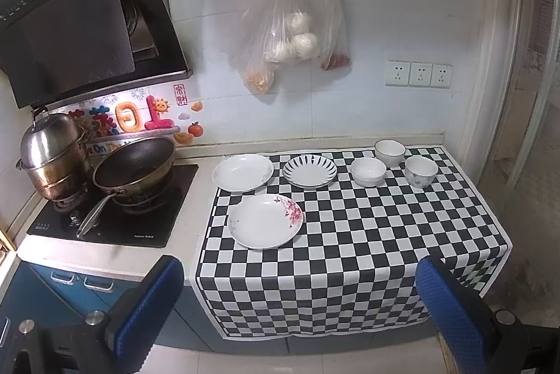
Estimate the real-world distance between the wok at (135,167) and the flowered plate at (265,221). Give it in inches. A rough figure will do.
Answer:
Straight line: 21 inches.
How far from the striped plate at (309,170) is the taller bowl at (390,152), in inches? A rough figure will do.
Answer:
Roughly 12 inches.
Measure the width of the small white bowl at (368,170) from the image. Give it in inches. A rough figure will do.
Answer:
Somewhere near 5 inches.
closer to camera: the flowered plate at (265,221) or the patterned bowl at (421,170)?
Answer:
The closer one is the flowered plate.
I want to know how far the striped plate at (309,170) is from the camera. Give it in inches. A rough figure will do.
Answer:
The striped plate at (309,170) sits about 38 inches away.
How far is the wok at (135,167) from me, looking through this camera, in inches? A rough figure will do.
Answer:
Depth: 35 inches.
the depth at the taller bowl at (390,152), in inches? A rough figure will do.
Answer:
That's 39 inches.
